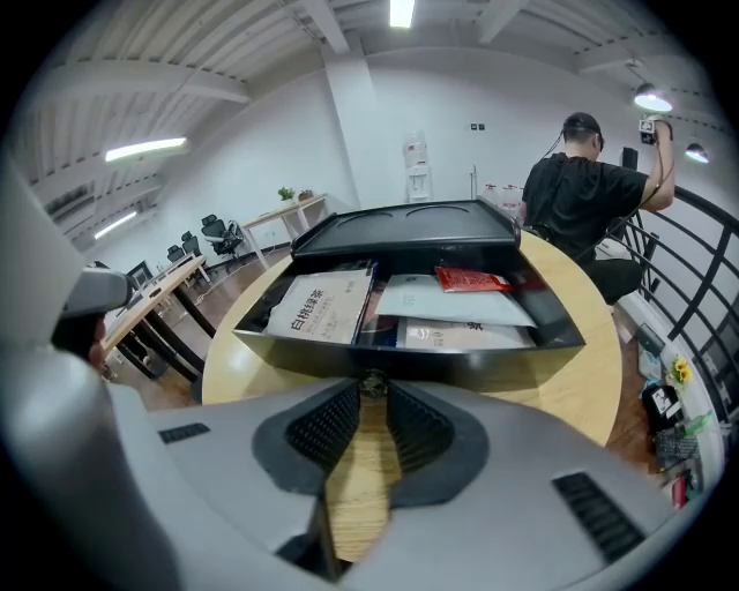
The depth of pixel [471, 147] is 6 ft.
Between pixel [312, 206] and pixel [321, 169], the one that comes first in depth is pixel [321, 169].
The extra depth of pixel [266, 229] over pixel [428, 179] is 3 ft.
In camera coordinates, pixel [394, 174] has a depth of 7 ft.
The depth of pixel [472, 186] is 7 ft.
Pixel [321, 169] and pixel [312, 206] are 2 ft apart.
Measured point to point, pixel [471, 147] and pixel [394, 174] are 4 ft apart.
